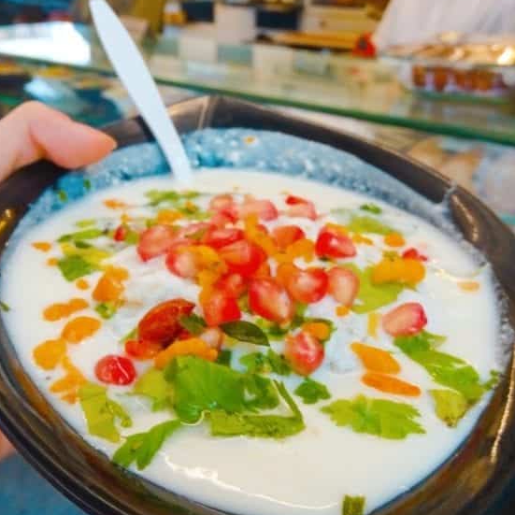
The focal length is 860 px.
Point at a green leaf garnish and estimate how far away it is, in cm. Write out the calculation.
Pixel: (376, 417)
Endpoints: (321, 407), (423, 428)
Size in pixels = sqrt((423 - 321)^2 + (428 - 407)^2) = 104 px
Real size: about 2.6 cm
Depth = focal length * real size / size in pixels = 860 * 2.6 / 104 = 21.5 cm
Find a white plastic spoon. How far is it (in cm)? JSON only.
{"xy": [140, 86], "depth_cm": 30.1}
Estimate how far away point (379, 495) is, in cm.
19.5
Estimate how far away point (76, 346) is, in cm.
23.0
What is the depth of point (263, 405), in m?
0.213
